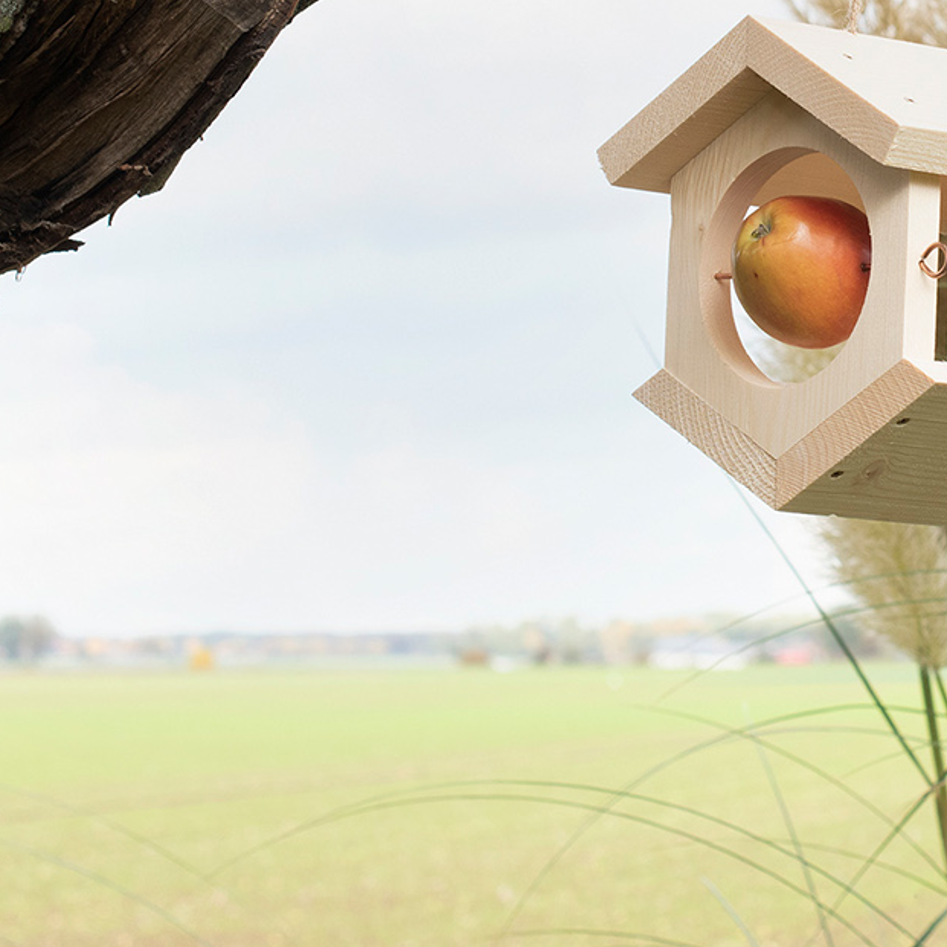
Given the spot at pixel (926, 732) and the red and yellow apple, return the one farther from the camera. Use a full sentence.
For the spot at pixel (926, 732) versus the red and yellow apple, the deeper object is the spot at pixel (926, 732).

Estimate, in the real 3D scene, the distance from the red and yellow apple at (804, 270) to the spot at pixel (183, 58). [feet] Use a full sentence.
The actual distance between the red and yellow apple at (804, 270) and the spot at pixel (183, 58) is close to 0.9ft.

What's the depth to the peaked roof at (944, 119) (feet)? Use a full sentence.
The camera depth at the peaked roof at (944, 119) is 4.2ft.

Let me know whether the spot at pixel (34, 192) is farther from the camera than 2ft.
Yes

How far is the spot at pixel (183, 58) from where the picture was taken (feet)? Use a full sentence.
The spot at pixel (183, 58) has a depth from the camera of 4.2ft.

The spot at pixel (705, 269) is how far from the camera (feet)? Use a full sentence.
From the lens, the spot at pixel (705, 269) is about 4.6ft away.

